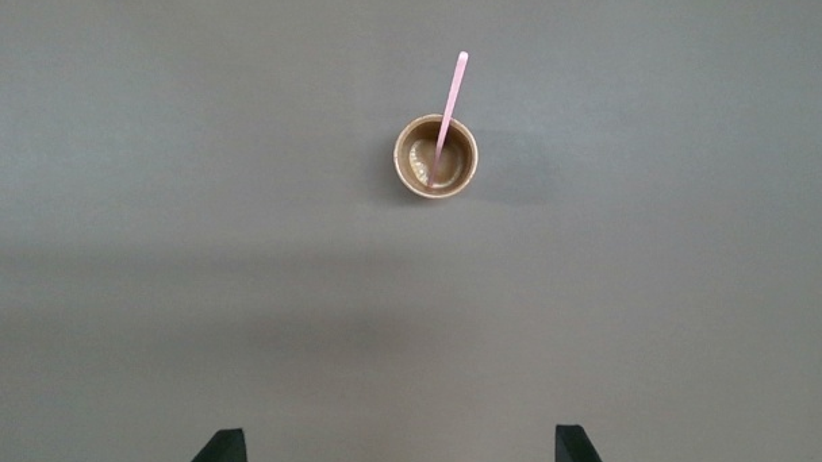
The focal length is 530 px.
how far forward along the approach axis is the cup relative to the finger tips
No need to be exact.
=> Roughly 42 cm
Hand frame: the cup's up/down offset from the tool axis? No need to be exact.
=> Up by 12 cm
